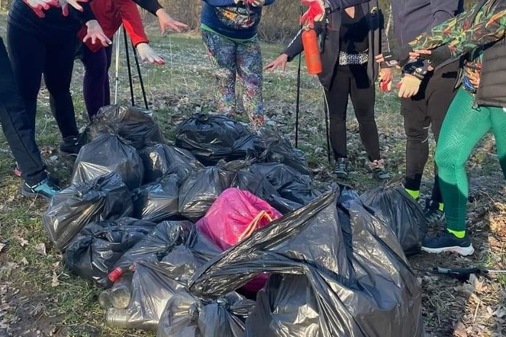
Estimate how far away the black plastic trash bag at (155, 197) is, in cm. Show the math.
Edges: (166, 173), (166, 219)
Actual size ≈ 28.8 cm
Size in the image = 219 − 173 = 46 px
Focal length ≈ 550 px
Depth = focal length × actual size ÷ size in the image = 550 × 28.8 ÷ 46 = 344.3 cm
